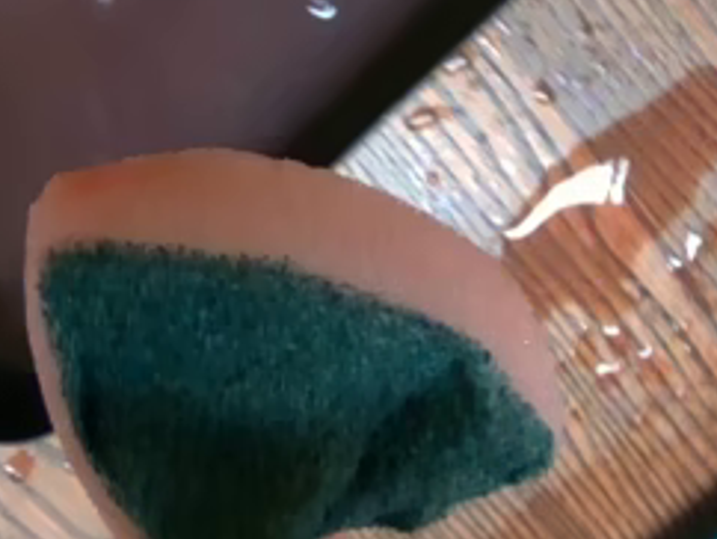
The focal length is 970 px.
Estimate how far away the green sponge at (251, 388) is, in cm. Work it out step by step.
Actual span: about 3.1 cm
Edges: (105, 475), (391, 306)
Span in the image = sqrt((391 - 105)^2 + (475 - 306)^2) = 332 px
Depth = focal length * actual span / span in the image = 970 * 3.1 / 332 = 9.1 cm
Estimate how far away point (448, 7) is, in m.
0.245
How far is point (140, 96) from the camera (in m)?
0.253
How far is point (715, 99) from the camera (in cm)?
26.7
